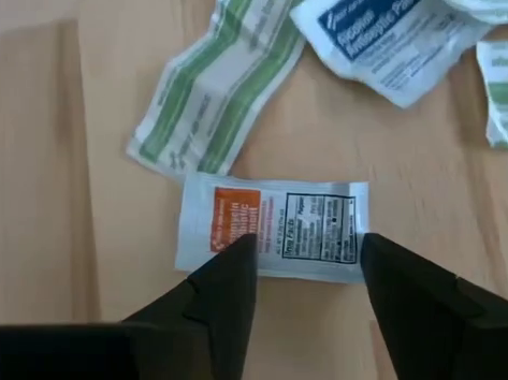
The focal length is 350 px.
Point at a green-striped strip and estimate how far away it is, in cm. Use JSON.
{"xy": [250, 89], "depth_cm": 11.3}
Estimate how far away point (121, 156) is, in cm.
11.8
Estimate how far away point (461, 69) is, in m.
0.111
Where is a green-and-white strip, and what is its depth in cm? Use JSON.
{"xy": [222, 78], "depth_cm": 11.4}
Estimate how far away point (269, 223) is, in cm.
11.1
